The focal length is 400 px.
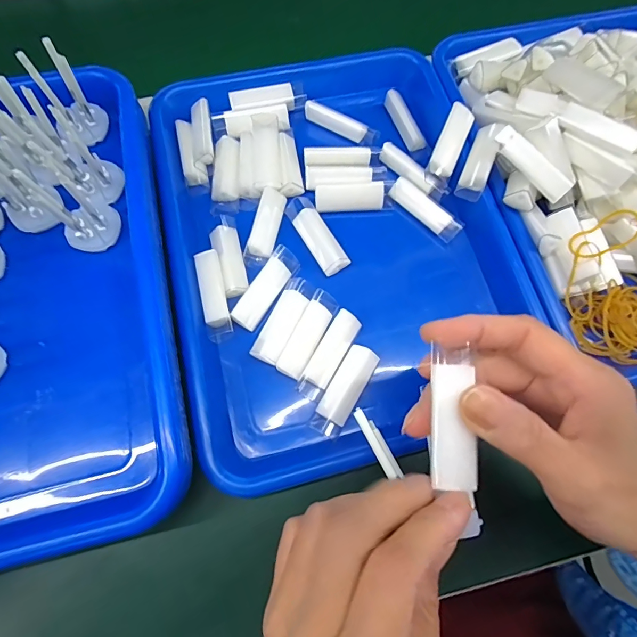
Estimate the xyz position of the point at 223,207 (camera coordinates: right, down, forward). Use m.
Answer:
(-0.077, -0.090, 0.329)

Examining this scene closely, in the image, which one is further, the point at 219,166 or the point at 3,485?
the point at 219,166

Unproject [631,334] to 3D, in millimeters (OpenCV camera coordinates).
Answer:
(228, 12, 292)

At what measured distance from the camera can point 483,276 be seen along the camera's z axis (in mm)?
316

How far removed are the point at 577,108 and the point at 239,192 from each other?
0.255m

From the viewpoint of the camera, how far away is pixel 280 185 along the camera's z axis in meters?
0.324

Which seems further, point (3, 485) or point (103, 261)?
point (103, 261)

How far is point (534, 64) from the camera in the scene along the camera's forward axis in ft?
1.073

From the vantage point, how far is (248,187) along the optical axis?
325mm

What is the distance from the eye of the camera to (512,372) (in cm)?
19.8

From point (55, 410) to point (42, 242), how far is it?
0.407 feet

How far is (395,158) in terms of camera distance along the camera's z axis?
0.335 m

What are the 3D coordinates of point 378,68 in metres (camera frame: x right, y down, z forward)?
(0.054, -0.223, 0.360)

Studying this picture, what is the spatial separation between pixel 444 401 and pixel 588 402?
61mm

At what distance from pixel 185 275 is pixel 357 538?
210 mm

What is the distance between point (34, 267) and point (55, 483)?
0.491 feet

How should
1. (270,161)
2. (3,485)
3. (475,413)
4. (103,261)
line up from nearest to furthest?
(475,413), (3,485), (103,261), (270,161)

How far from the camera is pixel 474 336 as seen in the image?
19.0 centimetres

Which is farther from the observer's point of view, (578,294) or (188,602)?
(578,294)

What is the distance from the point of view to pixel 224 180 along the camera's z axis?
1.074ft

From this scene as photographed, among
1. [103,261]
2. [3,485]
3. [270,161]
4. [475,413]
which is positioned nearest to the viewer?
[475,413]

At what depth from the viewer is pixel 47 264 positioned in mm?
289

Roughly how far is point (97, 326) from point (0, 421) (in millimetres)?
79
